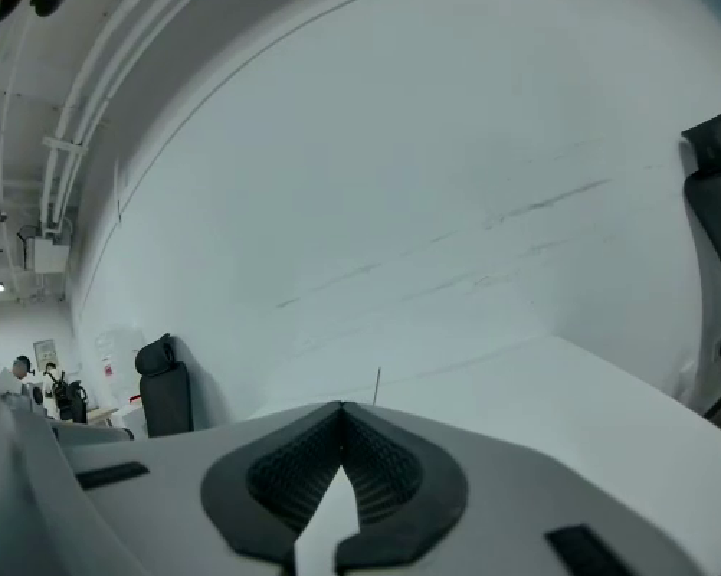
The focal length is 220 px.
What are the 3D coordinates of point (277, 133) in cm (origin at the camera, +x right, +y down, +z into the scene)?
(-27.4, -52.6, 62.1)

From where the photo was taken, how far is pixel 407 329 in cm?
53.9

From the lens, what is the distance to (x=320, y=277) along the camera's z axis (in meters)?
0.599

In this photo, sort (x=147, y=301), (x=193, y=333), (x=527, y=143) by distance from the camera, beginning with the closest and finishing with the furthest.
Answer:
1. (x=527, y=143)
2. (x=193, y=333)
3. (x=147, y=301)

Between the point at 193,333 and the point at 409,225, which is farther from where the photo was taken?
the point at 193,333

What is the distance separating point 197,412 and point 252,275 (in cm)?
82.0

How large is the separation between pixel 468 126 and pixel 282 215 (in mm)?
577

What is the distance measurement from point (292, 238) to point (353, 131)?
1.171 ft

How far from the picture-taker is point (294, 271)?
621 millimetres

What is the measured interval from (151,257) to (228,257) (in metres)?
0.664

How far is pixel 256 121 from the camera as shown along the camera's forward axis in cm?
64.5

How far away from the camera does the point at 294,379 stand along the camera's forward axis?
640mm

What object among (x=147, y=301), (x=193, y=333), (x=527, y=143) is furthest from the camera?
(x=147, y=301)

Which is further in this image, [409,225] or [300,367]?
[300,367]

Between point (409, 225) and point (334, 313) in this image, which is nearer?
point (409, 225)

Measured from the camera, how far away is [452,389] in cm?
44.9

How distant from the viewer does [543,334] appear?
1.462 feet

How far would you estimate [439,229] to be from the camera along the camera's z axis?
507 mm

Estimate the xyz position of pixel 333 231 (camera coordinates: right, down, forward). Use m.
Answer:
(-0.074, -0.156, 0.582)

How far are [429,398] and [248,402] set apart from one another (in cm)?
66.8

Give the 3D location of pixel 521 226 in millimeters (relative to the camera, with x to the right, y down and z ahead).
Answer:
(387, -149, 452)

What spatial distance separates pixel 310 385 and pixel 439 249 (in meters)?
0.537

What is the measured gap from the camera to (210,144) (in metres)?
0.716
